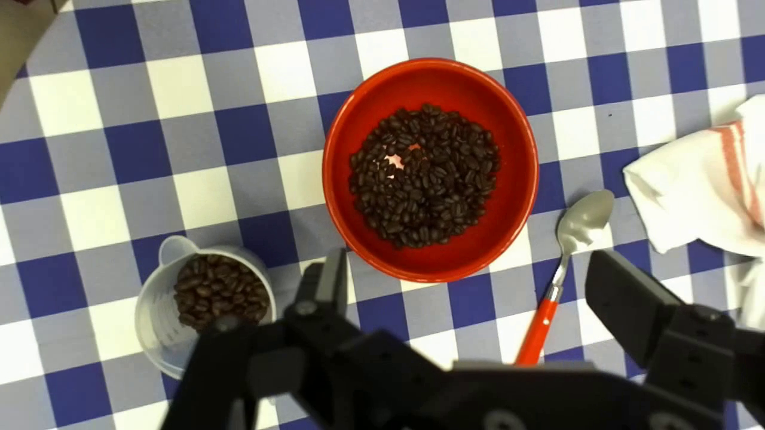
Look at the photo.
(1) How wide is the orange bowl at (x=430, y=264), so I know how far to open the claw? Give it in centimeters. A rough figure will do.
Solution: To fit around the orange bowl at (x=430, y=264), the fingers should spread 16 centimeters.
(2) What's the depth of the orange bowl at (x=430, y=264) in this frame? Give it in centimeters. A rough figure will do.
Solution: Measured from the camera, the orange bowl at (x=430, y=264) is 35 centimeters away.
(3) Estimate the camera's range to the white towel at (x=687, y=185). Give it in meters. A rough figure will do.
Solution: Looking through the camera, the white towel at (x=687, y=185) is about 0.40 meters away.
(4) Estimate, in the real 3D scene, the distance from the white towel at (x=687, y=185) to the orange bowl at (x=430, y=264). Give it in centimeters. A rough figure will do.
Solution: The distance from the white towel at (x=687, y=185) to the orange bowl at (x=430, y=264) is 26 centimeters.
